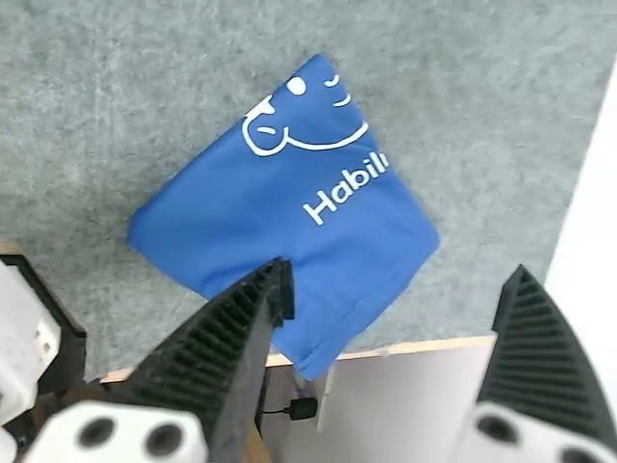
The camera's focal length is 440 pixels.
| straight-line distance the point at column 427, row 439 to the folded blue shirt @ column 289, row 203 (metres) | 0.611 |
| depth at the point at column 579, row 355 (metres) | 0.090 |
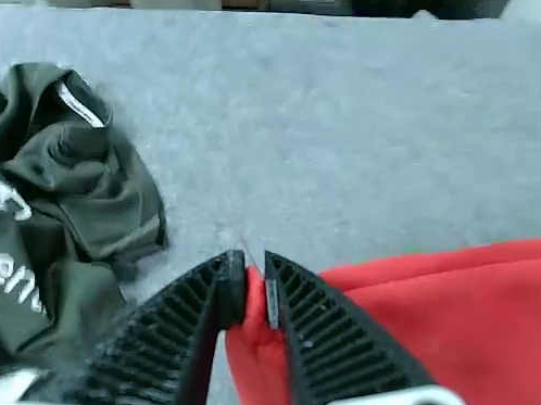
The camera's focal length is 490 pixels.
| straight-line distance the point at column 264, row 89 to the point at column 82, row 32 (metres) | 0.197 |
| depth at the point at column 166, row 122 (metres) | 0.431 |
